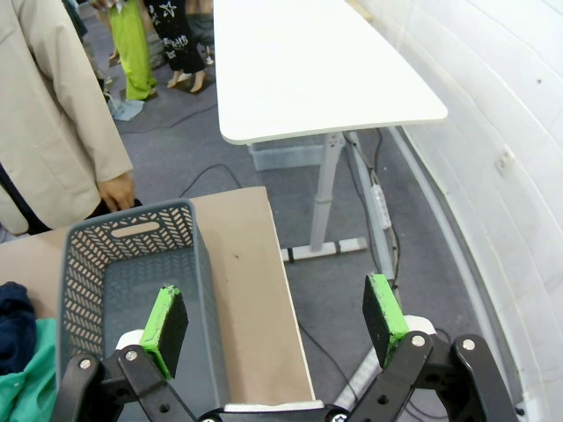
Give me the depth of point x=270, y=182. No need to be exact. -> 1.77 m, roughly.
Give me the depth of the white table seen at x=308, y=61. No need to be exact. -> 0.87 m, roughly.
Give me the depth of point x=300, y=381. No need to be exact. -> 0.42 m, roughly.
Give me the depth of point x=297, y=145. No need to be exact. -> 1.82 m, roughly.
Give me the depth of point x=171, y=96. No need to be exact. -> 2.28 m, roughly.
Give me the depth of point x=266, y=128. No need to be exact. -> 0.71 m, roughly.
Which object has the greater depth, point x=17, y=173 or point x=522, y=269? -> That's point x=522, y=269.
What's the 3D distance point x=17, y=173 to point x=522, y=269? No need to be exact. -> Somewhere around 1.65 m.
